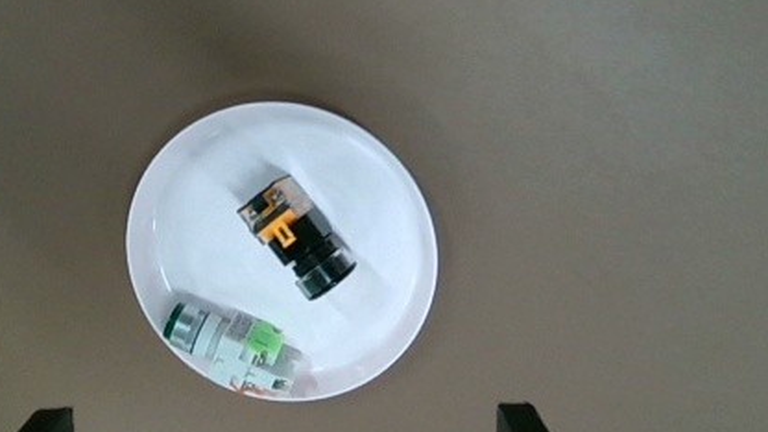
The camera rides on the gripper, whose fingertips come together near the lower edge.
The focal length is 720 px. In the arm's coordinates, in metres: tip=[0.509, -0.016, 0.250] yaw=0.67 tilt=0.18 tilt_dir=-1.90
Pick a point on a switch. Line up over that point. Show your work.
Switch: at (296, 239)
Where the gripper would land: (376, 169)
Offset right in the image ≈ -0.042 m
Offset up in the image ≈ -0.034 m
Image right, in the arm's axes = (cos(yaw), sin(yaw)) = (cos(0.67), sin(0.67)) = (0.784, 0.621)
Image up, in the arm's axes = (-sin(yaw), cos(yaw)) = (-0.621, 0.784)
Move = offset right × image right + offset up × image up = -0.042 × (0.784, 0.621) + (-0.034) × (-0.621, 0.784) = (-0.012, -0.053) m
New position = tip + move = (0.509, -0.016) + (-0.012, -0.053) = (0.497, -0.069) m
Length of the move = √((-0.012)² + (-0.053)²) = 0.054 m
Lined up before the move (within 0.02 m)? 0.054 ≥ 0.02, so no
